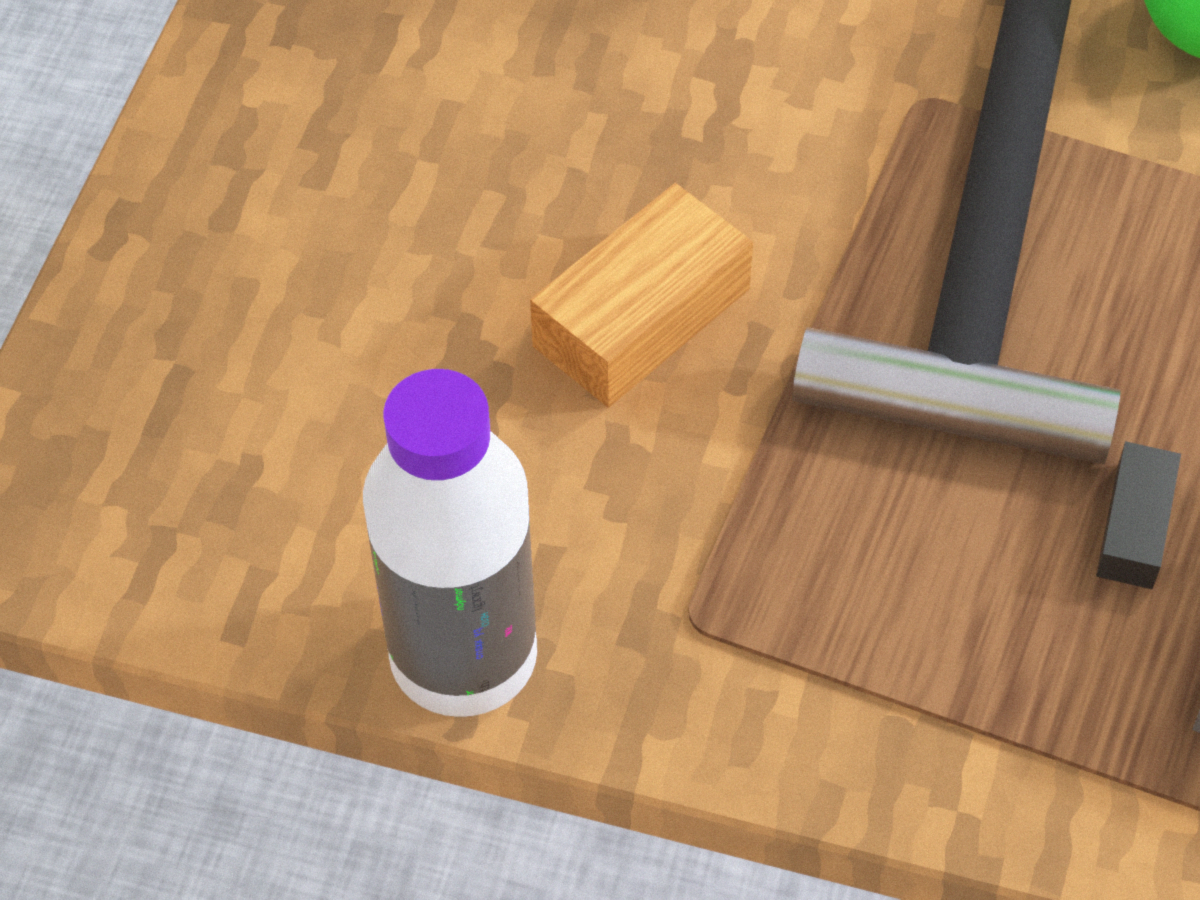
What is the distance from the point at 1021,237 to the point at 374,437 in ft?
0.802

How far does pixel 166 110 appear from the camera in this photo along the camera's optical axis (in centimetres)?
95.1

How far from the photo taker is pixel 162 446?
86.6 cm

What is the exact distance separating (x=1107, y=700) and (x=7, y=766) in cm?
105.6

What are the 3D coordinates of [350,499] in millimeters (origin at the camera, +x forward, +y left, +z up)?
(854, 87, -17)

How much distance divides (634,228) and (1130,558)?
211 millimetres

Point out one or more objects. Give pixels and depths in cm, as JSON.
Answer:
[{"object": "bottle", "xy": [451, 548], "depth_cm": 72.1}, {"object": "block", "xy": [641, 294], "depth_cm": 86.6}]

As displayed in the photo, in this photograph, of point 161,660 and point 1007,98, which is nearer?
point 161,660

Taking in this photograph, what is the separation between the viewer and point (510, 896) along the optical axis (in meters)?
1.628

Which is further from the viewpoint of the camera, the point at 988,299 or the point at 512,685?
the point at 988,299

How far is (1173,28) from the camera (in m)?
0.933

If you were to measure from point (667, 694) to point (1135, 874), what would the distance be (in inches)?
6.31

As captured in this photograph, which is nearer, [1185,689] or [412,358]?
[1185,689]

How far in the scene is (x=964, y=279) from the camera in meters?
0.870

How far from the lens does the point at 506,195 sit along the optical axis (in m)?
0.927

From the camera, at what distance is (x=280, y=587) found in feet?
2.739

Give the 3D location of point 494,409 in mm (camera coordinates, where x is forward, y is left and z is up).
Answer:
(874, 38, 14)

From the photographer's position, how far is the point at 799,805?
79.0 centimetres
